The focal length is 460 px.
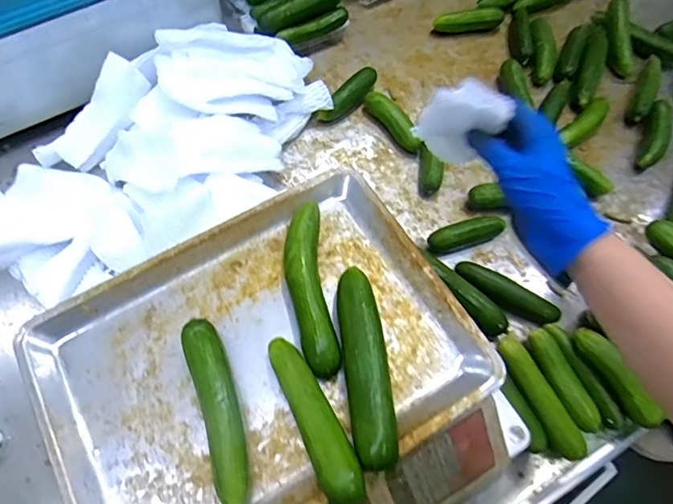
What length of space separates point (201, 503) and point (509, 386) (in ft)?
1.20

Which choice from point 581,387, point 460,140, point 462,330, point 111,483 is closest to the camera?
point 111,483

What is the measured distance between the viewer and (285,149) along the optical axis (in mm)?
694

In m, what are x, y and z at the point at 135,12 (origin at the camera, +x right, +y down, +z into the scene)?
(-0.280, -0.335, 0.625)

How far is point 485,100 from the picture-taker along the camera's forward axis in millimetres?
390

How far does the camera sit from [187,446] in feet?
1.17

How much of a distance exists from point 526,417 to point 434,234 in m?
0.25

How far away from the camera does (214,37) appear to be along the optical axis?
62.2 cm

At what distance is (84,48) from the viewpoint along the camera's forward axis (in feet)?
2.06

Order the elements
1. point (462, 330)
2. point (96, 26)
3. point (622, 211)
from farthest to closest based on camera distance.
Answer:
point (622, 211) → point (96, 26) → point (462, 330)

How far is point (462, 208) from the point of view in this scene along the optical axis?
0.67m

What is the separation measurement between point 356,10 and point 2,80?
56.8cm

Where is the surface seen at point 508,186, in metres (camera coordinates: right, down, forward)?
(0.143, -0.055, 0.398)

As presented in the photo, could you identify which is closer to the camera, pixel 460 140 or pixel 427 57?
pixel 460 140

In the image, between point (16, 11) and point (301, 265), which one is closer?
point (301, 265)

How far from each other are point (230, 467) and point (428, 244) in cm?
39.6

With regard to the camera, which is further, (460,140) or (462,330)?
(460,140)

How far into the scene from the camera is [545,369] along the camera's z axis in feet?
1.82

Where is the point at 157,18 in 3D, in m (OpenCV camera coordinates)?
(-0.257, -0.335, 0.645)

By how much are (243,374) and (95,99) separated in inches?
18.79

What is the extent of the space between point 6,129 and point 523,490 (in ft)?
2.74

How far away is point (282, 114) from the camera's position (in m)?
0.68

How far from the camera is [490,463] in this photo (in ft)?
1.43
